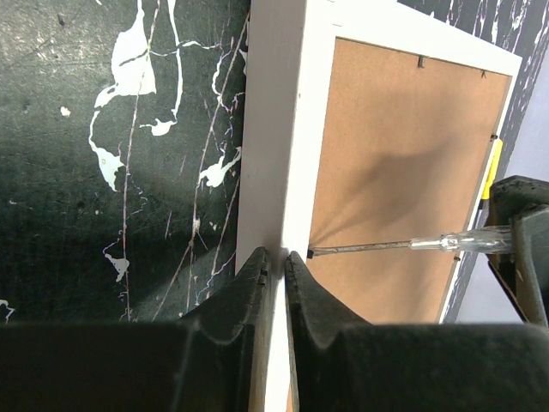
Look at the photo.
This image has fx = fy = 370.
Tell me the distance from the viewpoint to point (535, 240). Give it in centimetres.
15.7 centimeters
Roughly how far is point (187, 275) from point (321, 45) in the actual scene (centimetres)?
9.7 centimeters
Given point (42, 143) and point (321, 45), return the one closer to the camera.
point (42, 143)
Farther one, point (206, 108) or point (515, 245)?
point (515, 245)
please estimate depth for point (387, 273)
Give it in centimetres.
27.0 centimeters
